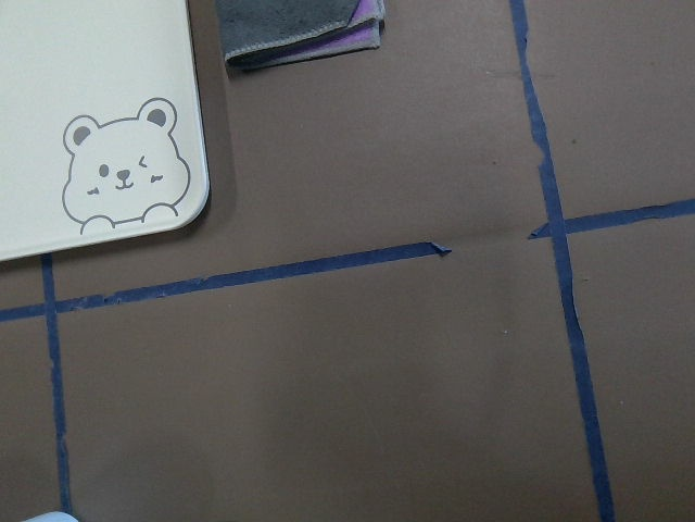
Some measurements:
Point (212,124) and point (669,445): which one is nearer to the camera? Reply in plain English.
It's point (669,445).
Depth reading at point (396,507)? Roughly is fine. Reply in plain English.
35cm, roughly.
How far is point (529,156) from me, looking through this camera? Roughly is fine. Reply in plain English.
Somewhere near 35cm.
From the camera, how far is point (484,387)? Roughly is fine. Reply in plain English.
About 35cm.
Please tell me the depth of point (522,411) as seen from the camera. Roughly is fine. Reply in plain English.
34cm or so.
So how far away from us is point (414,63) in this picture? Roughly is fine. Reply in plain English.
About 37cm from the camera.
Length of the straight line joining point (669,445) and point (396,507)? Roughly is fine. Reply in plain English.
roughly 18cm
Could you work out the distance between point (484,387) and point (529,156)? Roughly is fine. Reply in plain English.
16cm or so.
